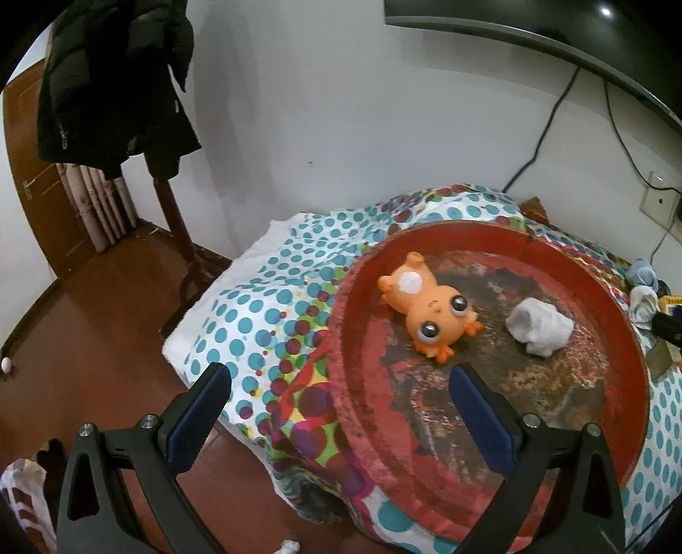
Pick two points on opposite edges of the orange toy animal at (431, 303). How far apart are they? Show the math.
Real size ≈ 4.4 cm
Edges: (406, 325), (451, 287)
Size in pixels = √((451 - 406)² + (325 - 287)²) = 59 px
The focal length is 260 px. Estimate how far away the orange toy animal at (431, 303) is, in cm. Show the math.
Depth = focal length × real size / size in pixels = 260 × 4.4 / 59 = 19.4 cm
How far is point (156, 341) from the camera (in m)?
0.966
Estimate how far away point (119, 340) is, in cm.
95.9
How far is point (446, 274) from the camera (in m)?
0.265
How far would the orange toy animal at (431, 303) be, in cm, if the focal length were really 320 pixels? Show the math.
Depth = focal length × real size / size in pixels = 320 × 4.4 / 59 = 23.9 cm
